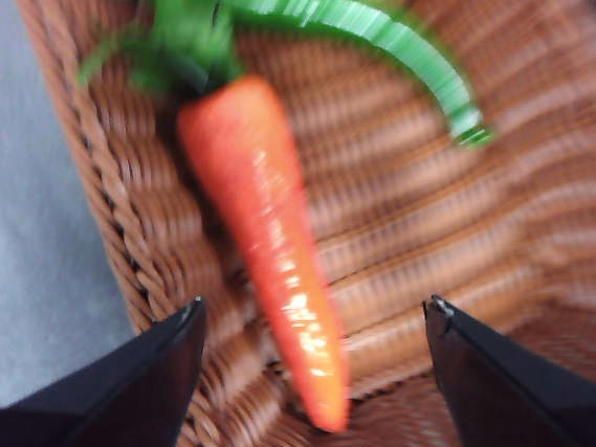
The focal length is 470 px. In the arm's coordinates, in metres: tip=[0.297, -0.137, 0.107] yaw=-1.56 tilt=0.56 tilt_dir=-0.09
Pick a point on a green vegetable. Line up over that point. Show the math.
Green vegetable: at (394, 39)
Where the gripper would land: (311, 325)
Gap right in the picture ≈ 0.039 m
Gap up in the picture ≈ 0.127 m
Picture right, in the arm's axes = (cos(yaw), sin(yaw)) = (cos(-1.56), sin(-1.56)) = (0.011, -1.000)
Picture up, in the arm's axes = (-sin(yaw), cos(yaw)) = (1.000, 0.011)
Move = gap right × picture right + gap up × picture up = 0.039 × (0.011, -1.000) + 0.127 × (1.000, 0.011) = (0.127, -0.038) m
Target = tip + move = (0.297, -0.137) + (0.127, -0.038) = (0.424, -0.175) m
Distance to move = √(0.127² + (-0.038)²) = 0.133 m
Lined up before moving (within 0.02 m)? 0.133 ≥ 0.02, so no
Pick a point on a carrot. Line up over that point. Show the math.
Carrot: at (269, 249)
Where the gripper would land: (311, 325)
Gap right in the picture ≈ -0.016 m
Gap up in the picture ≈ 0.028 m
Picture right, in the arm's axes = (cos(yaw), sin(yaw)) = (cos(-1.56), sin(-1.56)) = (0.011, -1.000)
Picture up, in the arm's axes = (-sin(yaw), cos(yaw)) = (1.000, 0.011)
Move = gap right × picture right + gap up × picture up = -0.016 × (0.011, -1.000) + 0.028 × (1.000, 0.011) = (0.028, 0.016) m
Target = tip + move = (0.297, -0.137) + (0.028, 0.016) = (0.325, -0.121) m
Distance to move = √(0.028² + 0.016²) = 0.032 m
Lined up before moving (within 0.02 m)? 0.032 ≥ 0.02, so no
